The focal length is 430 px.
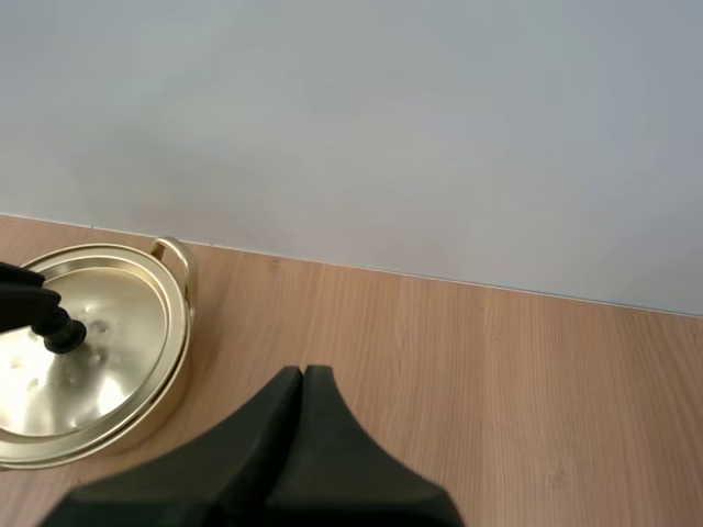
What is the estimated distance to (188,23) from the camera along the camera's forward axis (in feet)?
0.830

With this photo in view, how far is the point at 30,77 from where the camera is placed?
309mm

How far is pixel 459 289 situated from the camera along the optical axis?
0.428 metres

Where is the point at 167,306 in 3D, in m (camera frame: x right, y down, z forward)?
(-0.146, 0.030, 0.331)

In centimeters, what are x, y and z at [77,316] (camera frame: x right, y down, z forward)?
(-21.3, 3.8, 32.5)

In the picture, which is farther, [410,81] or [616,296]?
[616,296]

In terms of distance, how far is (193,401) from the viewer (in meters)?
0.363

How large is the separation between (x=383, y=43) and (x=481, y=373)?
0.912ft

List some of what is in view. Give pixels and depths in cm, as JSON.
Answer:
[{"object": "lidded pot", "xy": [180, 342], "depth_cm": 31.3}]

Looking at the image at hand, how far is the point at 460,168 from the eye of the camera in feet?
1.015

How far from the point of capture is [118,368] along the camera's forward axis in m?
0.304

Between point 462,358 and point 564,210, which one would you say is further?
point 462,358

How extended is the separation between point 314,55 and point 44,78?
207mm

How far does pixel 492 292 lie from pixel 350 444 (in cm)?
37.7

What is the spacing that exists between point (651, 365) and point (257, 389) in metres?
0.354

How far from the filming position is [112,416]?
0.933 ft

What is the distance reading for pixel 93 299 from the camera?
334 mm

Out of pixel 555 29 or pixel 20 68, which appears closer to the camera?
pixel 555 29
